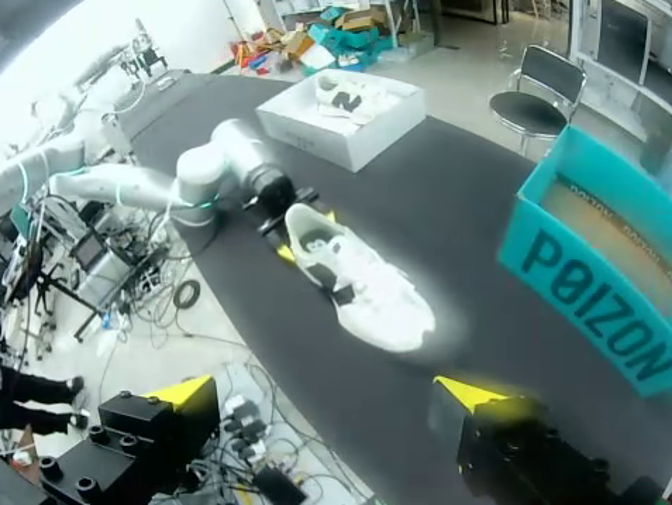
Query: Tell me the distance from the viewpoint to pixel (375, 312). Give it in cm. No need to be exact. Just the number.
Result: 39
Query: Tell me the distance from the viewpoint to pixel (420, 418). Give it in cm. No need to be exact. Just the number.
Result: 36
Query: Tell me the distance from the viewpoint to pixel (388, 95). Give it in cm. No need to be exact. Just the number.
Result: 71
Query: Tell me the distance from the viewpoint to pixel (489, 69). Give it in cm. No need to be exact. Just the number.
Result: 238
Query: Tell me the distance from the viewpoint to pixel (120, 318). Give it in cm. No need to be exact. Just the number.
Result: 157
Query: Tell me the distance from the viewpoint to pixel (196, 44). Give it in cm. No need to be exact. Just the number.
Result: 343
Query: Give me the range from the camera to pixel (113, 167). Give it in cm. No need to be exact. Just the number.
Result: 55
